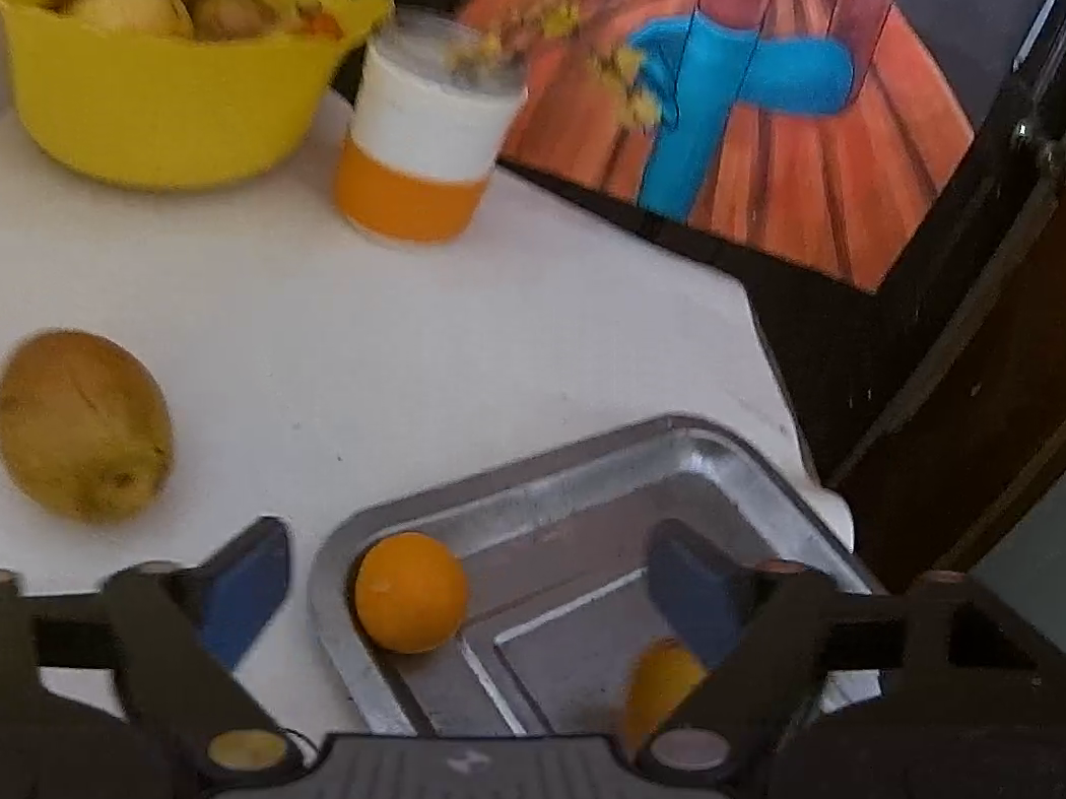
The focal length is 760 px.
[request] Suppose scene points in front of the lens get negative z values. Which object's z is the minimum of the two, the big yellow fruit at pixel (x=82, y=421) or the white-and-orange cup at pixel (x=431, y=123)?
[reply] The white-and-orange cup
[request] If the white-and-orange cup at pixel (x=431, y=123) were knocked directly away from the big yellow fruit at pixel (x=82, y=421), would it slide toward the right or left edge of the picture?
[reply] Right
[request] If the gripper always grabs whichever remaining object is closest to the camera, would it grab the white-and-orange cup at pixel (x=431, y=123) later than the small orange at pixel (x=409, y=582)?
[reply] Yes
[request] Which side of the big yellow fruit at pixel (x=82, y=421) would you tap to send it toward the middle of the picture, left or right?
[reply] Left
